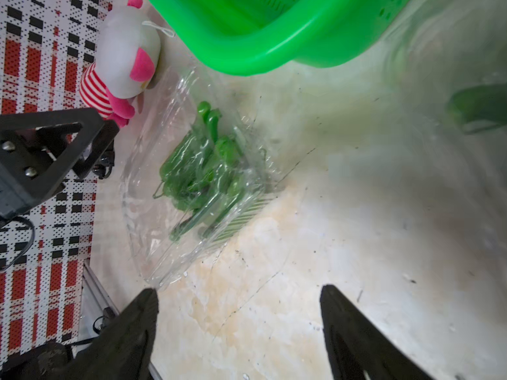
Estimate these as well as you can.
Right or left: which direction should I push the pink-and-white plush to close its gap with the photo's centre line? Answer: right
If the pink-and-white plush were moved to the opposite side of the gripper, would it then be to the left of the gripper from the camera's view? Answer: no
